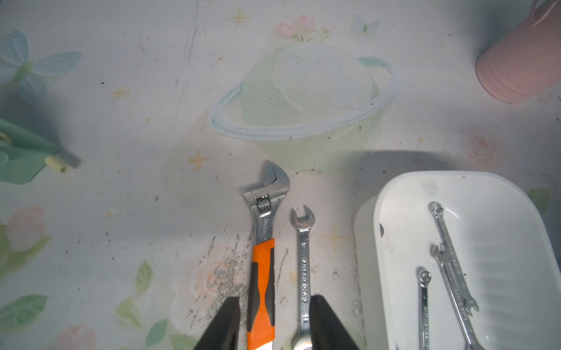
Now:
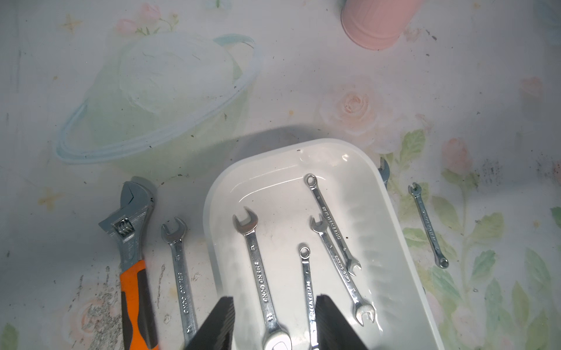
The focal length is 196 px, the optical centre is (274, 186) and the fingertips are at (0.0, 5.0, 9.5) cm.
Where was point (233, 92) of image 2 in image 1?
[369, 108]
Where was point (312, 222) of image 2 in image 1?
[435, 249]
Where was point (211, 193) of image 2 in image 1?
[376, 197]
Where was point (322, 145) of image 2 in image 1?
[481, 177]
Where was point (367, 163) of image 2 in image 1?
[529, 206]
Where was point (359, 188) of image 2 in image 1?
[502, 228]
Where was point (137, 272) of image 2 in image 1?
[270, 248]
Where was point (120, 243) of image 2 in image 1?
[257, 217]
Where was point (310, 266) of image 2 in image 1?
[428, 292]
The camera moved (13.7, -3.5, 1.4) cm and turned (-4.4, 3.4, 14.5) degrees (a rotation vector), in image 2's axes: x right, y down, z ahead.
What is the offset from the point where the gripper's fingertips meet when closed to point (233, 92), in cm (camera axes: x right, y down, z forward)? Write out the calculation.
In image 1: (369, 108)
Lens distortion: small
With the camera's turn undone = (369, 108) rotated by (4.4, -3.4, -14.5) degrees = (334, 72)
Disparity in x = 334 - 233 = 101 px
Pixels from centre = 334 - 274 = 60 px
Depth = (focal length * move right - pixels from centre * move ahead) / disparity = (196 * 13.7 - 60 * 1.4) / 101 = (2685.2 - 84) / 101 = 2601.2 / 101 = 25.8 cm
Right of the camera: about -5.4 cm
Down from the camera: about -11.6 cm
Offset = (right, down, depth) - fingertips = (-5.4, -11.6, 25.8) - (0.0, 5.0, 9.5) = (-5.4, -16.6, 16.3) cm
Between the fingers? no
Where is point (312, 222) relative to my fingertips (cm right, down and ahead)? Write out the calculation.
In image 1: (435, 249)
Lens distortion: small
With the camera's turn undone = (435, 249) rotated by (4.4, -3.4, -14.5) degrees = (423, 192)
Disparity in x = 423 - 312 = 111 px
Pixels from centre = 423 - 274 = 149 px
Depth = (focal length * move right - pixels from centre * move ahead) / disparity = (196 * 13.7 - 149 * 1.4) / 111 = (2685.2 - 208.6) / 111 = 2476.6 / 111 = 22.3 cm
Right of the camera: about 4.3 cm
Down from the camera: about 3.8 cm
Offset = (right, down, depth) - fingertips = (4.3, 3.8, 22.3) - (0.0, 5.0, 9.5) = (4.3, -1.2, 12.8) cm
Between the fingers? no
